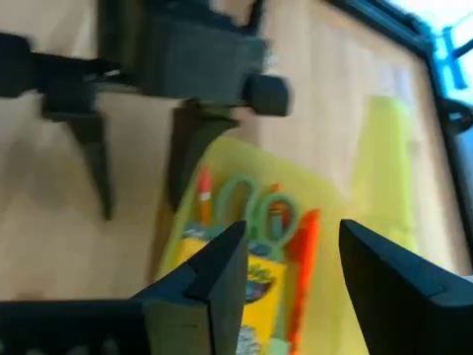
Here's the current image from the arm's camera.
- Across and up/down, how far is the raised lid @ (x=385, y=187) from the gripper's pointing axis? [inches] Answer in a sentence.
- Move 5.4 inches right and 3.7 inches down.
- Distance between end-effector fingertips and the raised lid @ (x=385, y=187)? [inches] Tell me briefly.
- roughly 12.5 inches
